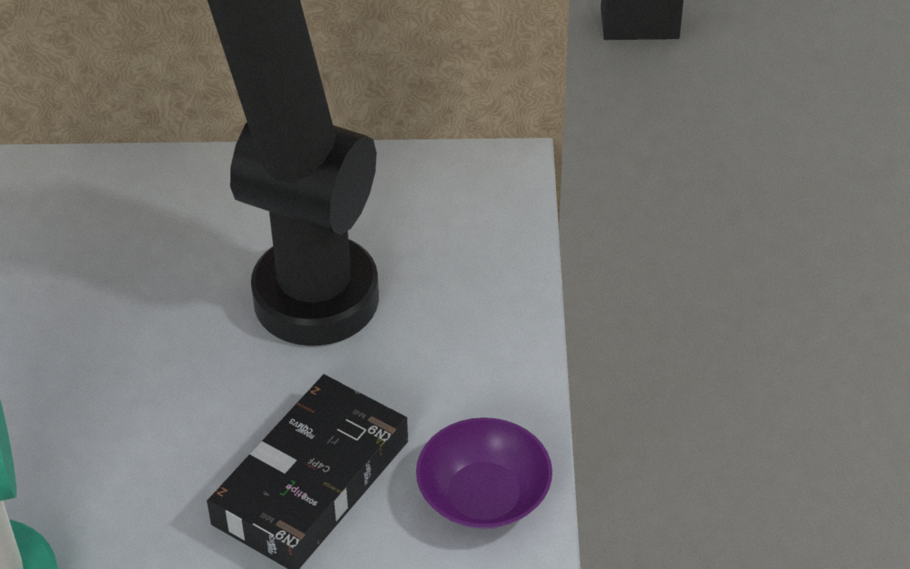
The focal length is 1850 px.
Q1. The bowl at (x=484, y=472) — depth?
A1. 1.53 m.

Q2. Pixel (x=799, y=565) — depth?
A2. 2.26 m.

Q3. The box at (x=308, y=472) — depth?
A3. 1.49 m.

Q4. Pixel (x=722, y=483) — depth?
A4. 2.34 m.

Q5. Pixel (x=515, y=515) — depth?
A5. 1.49 m.

